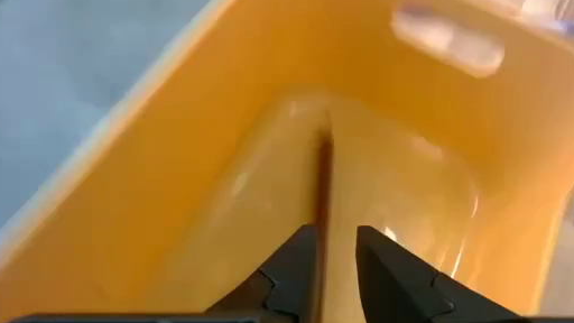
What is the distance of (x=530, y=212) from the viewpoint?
0.14 meters

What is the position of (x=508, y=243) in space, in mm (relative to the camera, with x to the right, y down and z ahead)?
(93, 35, 145)

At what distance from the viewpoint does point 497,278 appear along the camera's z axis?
0.461 feet

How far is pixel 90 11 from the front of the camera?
0.720 ft

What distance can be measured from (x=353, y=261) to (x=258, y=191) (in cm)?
5.5

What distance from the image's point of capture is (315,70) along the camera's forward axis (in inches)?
7.38

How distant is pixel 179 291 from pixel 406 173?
12.1 cm

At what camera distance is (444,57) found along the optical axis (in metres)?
0.15

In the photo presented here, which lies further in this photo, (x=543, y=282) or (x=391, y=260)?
(x=543, y=282)

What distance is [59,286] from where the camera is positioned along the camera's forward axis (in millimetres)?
107

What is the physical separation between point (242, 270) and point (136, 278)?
0.04 metres

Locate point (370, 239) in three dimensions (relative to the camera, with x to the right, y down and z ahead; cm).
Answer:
(2.1, 2.0, 9.0)

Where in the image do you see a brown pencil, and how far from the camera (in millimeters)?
(323, 200), 173 millimeters

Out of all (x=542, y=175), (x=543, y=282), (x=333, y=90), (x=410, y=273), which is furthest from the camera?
(x=333, y=90)

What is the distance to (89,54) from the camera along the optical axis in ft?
0.68

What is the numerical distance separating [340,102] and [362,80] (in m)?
0.02

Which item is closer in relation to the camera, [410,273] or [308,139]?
[410,273]

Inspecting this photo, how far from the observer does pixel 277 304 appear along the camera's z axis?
6.0 centimetres
